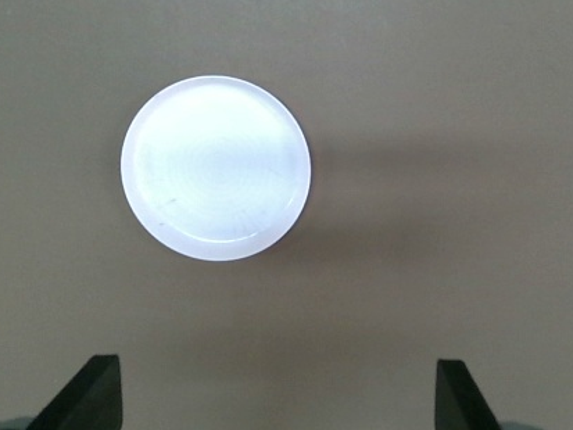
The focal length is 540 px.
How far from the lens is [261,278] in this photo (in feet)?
1.888

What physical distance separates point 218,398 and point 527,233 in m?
0.381

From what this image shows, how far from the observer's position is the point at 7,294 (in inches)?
23.17

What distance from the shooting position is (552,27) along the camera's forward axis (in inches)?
19.65

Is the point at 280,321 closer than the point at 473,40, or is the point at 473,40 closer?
the point at 473,40

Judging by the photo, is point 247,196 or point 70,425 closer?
point 70,425

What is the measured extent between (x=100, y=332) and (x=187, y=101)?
0.876 feet

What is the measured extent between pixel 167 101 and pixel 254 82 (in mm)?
87

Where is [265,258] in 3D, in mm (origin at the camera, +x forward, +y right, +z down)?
(570, -21, 45)

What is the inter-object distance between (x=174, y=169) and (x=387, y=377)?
12.70 inches

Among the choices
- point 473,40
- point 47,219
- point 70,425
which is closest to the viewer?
point 70,425

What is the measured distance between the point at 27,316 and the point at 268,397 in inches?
10.76

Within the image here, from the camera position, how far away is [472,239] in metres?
0.557

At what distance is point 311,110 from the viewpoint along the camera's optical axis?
52.9 cm

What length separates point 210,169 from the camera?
1.785ft

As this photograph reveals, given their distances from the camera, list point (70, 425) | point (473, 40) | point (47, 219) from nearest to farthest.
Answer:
point (70, 425)
point (473, 40)
point (47, 219)

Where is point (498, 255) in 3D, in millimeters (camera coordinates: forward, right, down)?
(561, 226, 43)

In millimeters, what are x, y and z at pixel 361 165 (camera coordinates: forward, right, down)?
(542, 77, -50)

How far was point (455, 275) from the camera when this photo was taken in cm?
56.8

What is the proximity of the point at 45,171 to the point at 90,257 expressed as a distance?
0.099 meters

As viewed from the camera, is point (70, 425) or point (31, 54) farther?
point (31, 54)

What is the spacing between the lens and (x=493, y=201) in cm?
54.6

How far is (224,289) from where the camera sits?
1.903 ft
